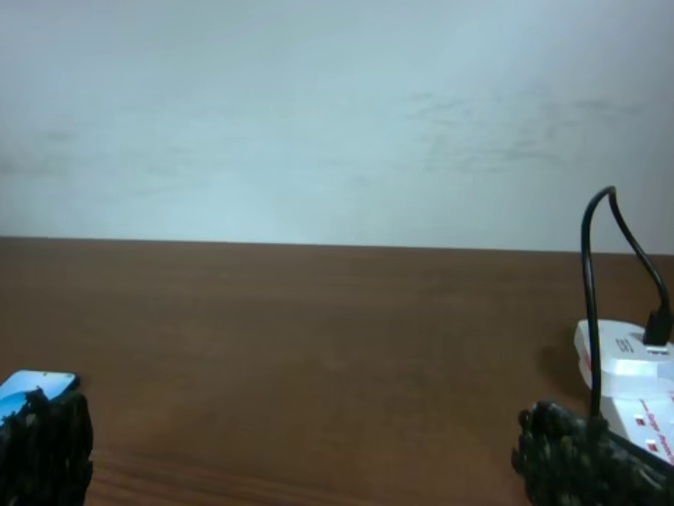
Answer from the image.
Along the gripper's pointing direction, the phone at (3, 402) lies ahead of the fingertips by 24.8 cm.
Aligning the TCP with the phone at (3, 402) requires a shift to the left.
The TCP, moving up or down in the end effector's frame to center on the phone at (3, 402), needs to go 22.9 cm down.
